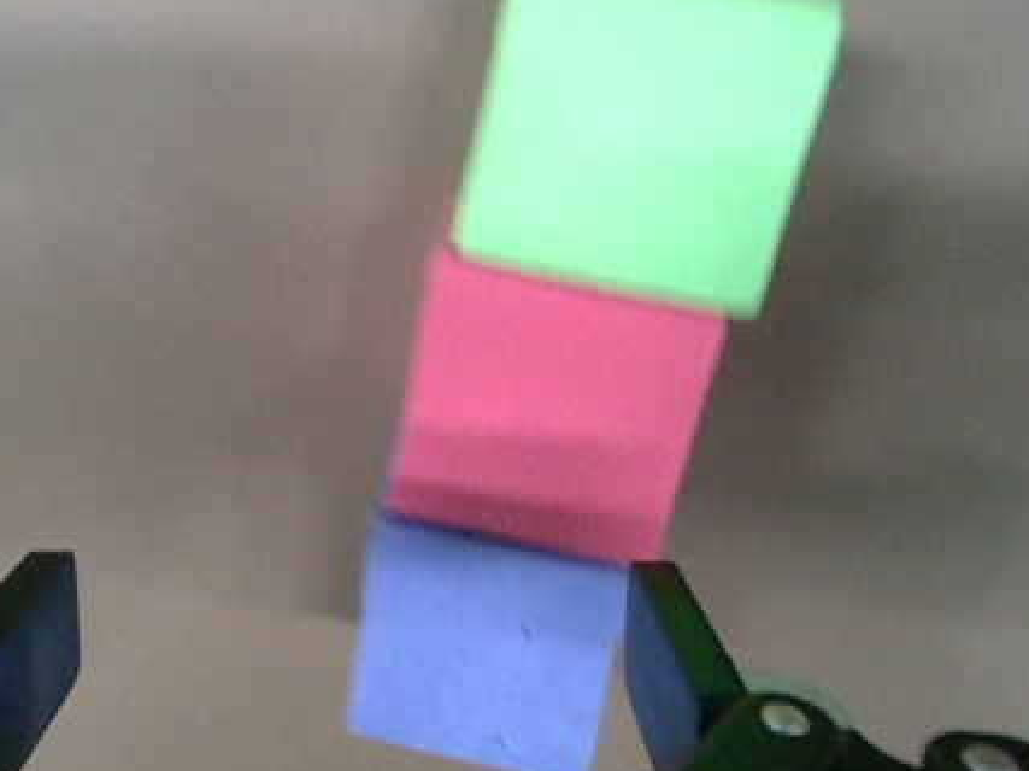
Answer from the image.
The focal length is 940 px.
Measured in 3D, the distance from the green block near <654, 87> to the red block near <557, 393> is 6.5cm.
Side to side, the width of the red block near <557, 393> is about 6.0cm.
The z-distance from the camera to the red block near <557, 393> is 19.5cm.
